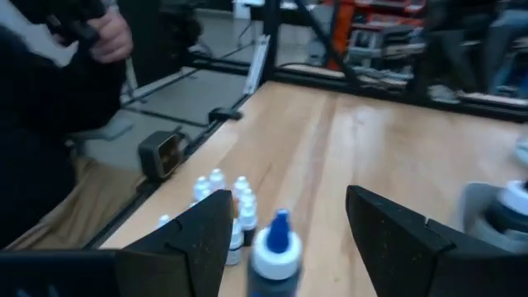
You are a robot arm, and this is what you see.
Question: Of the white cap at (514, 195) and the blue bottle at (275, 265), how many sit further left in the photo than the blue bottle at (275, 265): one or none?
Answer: none

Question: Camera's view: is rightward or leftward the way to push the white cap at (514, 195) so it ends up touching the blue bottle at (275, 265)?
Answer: leftward

